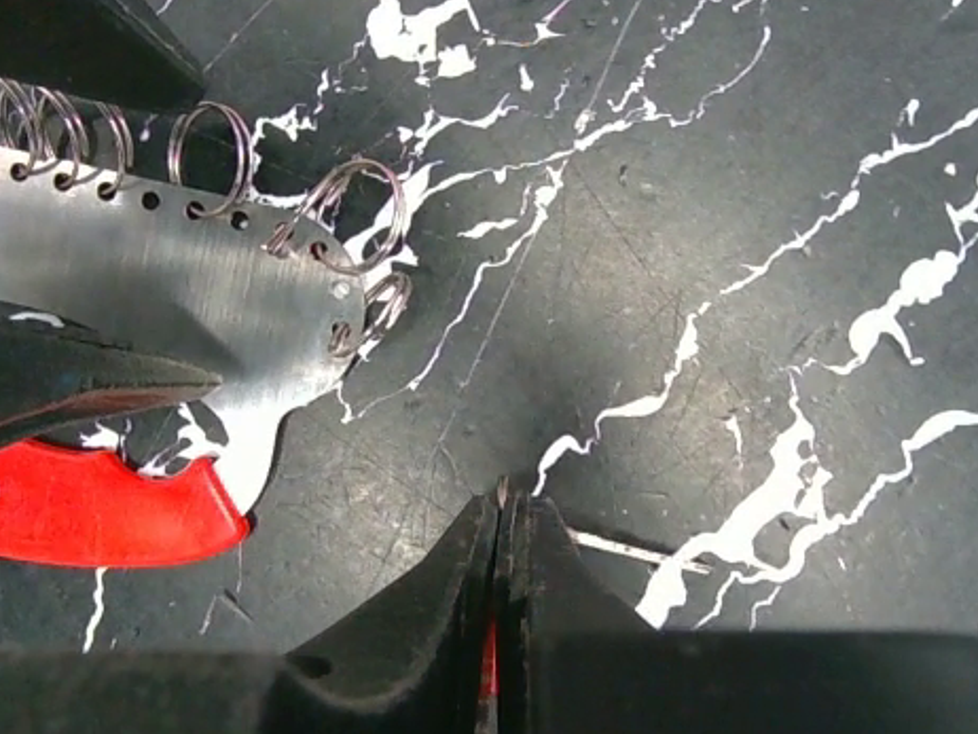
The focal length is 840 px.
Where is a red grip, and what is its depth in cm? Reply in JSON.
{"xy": [34, 502], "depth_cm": 18.3}
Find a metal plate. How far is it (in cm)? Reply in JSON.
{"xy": [168, 282], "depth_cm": 18.0}
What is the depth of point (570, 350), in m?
0.179
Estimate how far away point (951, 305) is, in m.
0.175
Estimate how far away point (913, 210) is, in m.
0.174
